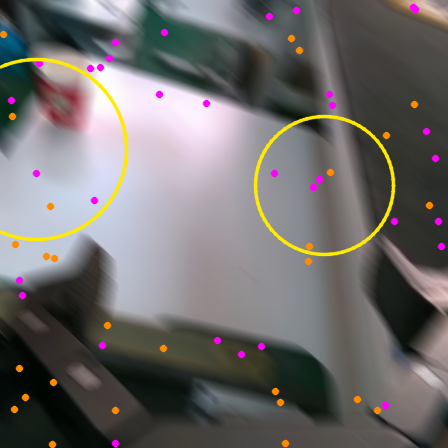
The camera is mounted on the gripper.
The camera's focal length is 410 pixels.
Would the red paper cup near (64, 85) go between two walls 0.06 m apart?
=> No.
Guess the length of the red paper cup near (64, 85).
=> 0.128 m.
